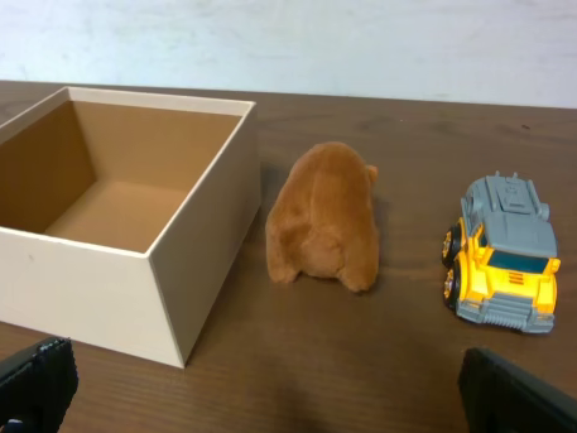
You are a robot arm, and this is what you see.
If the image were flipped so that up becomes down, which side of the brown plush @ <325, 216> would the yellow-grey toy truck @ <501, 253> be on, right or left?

Right.

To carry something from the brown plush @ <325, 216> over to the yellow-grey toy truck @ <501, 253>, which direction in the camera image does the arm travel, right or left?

Right.

